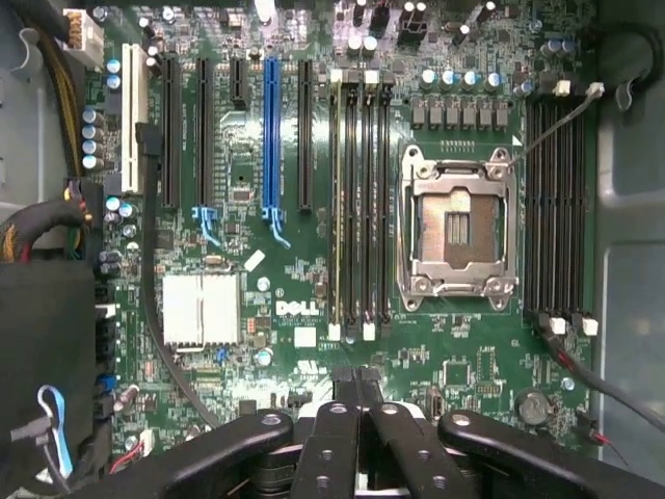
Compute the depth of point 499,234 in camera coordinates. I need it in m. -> About 0.258 metres from the camera.
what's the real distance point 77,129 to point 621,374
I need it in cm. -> Roughly 35.7 centimetres.
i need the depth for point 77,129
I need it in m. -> It's roughly 0.241 metres from the lens.
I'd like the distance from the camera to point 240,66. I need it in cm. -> It's roughly 24.4 centimetres from the lens.
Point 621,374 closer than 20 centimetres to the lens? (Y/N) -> N
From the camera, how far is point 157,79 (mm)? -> 251 millimetres.
